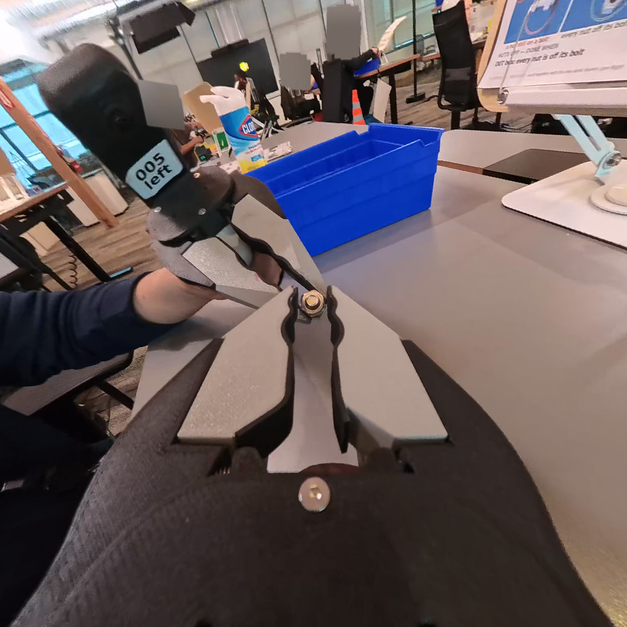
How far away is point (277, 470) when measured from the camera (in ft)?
0.632

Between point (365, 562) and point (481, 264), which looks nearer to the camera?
point (365, 562)

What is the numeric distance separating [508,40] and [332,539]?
0.450m

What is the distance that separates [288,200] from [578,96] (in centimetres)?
27.5

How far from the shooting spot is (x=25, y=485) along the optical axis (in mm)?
264

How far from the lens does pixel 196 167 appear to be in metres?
2.866

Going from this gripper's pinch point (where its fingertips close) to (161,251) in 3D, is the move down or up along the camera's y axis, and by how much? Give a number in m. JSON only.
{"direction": "up", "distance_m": 0.030}

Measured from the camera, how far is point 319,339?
0.276 meters

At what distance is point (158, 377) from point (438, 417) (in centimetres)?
31.7

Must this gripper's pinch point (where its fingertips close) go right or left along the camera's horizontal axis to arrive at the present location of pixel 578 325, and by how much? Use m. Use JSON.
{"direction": "right", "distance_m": 0.210}

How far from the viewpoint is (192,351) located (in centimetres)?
31.7

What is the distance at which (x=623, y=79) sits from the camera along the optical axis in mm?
198

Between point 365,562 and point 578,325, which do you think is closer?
point 365,562

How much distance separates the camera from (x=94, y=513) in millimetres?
50

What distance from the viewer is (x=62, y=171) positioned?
379.3 centimetres

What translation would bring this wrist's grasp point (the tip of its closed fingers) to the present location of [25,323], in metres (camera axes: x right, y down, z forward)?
(-0.338, 0.026, 0.156)

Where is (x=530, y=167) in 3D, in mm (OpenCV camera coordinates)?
(344, -232, 417)

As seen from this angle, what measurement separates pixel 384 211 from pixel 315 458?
33.7 centimetres

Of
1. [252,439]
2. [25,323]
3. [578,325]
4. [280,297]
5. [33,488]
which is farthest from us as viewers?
[25,323]

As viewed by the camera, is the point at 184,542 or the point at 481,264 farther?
the point at 481,264

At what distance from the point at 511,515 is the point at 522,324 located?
0.731 ft

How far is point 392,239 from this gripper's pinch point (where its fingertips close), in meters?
0.267

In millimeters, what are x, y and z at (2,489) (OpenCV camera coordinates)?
(-294, 166, 248)

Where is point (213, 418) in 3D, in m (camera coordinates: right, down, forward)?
(-0.026, 0.027, 0.068)

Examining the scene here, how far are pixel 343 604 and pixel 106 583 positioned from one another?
3.6 cm

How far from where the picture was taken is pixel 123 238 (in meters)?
3.800

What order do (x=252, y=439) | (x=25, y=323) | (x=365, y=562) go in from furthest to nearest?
(x=25, y=323), (x=252, y=439), (x=365, y=562)
